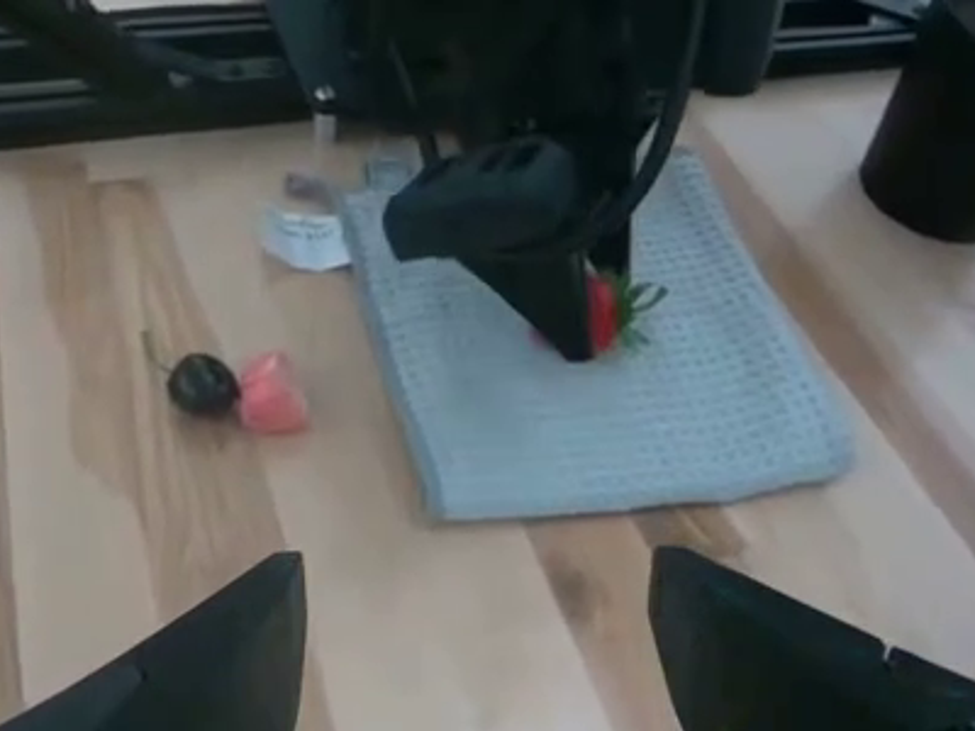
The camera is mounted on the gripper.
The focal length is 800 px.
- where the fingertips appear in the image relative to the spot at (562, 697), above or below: above
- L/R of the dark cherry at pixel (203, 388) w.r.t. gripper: left
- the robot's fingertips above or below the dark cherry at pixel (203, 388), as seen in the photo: below
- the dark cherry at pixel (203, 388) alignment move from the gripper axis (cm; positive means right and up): [-8.6, -3.0]
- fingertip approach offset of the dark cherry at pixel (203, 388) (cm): 18.7
